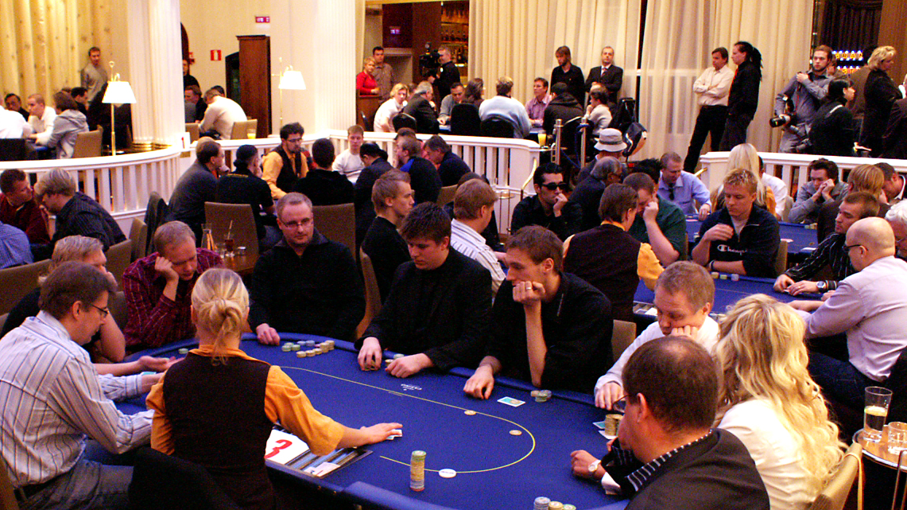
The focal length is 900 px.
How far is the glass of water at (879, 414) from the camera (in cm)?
321.3
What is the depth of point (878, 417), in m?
3.167
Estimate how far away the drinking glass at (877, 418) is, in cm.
321.3
